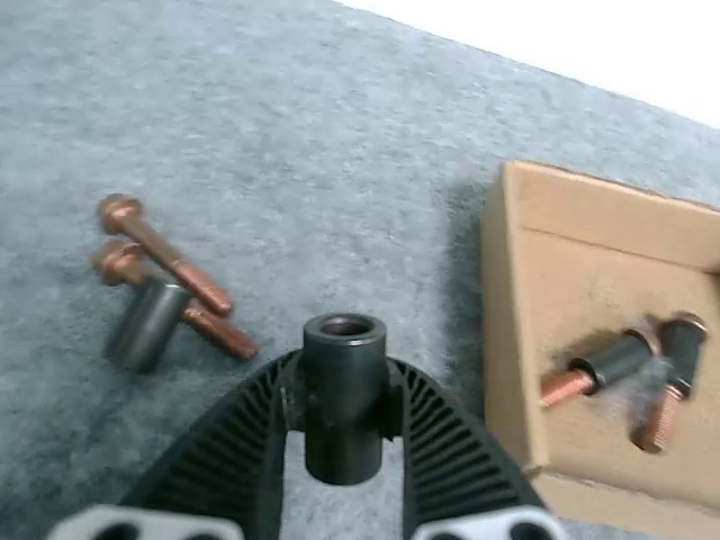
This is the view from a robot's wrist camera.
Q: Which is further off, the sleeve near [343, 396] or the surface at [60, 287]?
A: the surface at [60, 287]
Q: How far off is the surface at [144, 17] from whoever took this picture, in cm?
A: about 33.2 centimeters
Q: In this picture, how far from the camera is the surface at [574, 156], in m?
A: about 0.338 meters
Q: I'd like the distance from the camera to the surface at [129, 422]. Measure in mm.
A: about 176 millimeters
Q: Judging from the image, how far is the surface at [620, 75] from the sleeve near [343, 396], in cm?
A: about 39.4 centimeters
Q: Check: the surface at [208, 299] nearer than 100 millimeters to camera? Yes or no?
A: no
